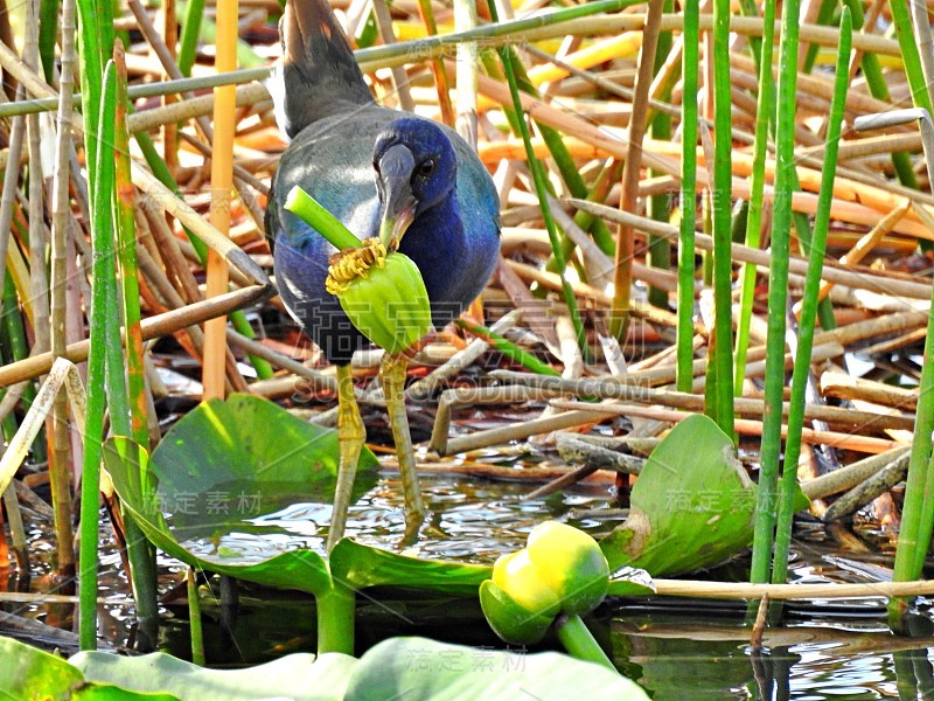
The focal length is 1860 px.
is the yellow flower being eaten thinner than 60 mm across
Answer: yes
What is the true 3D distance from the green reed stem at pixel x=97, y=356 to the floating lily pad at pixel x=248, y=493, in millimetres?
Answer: 249
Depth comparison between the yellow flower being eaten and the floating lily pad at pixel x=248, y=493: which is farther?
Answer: floating lily pad
